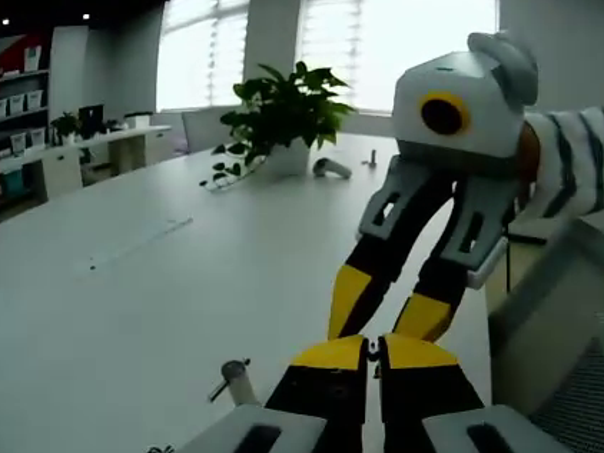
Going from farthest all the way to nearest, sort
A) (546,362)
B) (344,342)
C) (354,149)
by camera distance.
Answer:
(354,149)
(546,362)
(344,342)

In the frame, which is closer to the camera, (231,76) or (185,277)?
(185,277)

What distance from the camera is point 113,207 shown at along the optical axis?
69.6 cm

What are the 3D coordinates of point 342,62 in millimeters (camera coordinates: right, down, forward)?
(305, -1442, 2378)

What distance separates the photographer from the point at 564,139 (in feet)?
0.518

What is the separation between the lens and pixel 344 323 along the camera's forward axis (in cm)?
15.2

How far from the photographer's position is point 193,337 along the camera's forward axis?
0.317m

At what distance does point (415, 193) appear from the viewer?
0.170 metres

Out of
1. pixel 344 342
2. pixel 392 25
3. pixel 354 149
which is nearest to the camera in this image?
pixel 344 342

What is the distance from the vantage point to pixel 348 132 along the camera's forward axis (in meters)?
2.524

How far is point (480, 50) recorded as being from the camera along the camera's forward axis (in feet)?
0.426

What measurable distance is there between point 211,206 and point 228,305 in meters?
0.380

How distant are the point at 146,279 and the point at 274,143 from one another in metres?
0.541

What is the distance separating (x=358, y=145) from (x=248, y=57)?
1.961 m

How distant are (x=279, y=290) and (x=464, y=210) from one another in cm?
29.8

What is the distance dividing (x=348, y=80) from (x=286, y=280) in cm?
243.6

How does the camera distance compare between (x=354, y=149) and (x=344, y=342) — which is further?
(x=354, y=149)

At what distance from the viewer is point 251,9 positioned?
8.356 ft

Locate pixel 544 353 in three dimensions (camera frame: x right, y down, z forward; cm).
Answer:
(24.4, 14.4, 22.4)

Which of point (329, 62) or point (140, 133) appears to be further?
point (140, 133)

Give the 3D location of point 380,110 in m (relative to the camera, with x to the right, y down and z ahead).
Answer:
(0.634, -0.979, 2.368)

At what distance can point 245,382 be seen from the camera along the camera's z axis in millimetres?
205

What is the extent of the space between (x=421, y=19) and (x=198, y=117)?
1.903 m
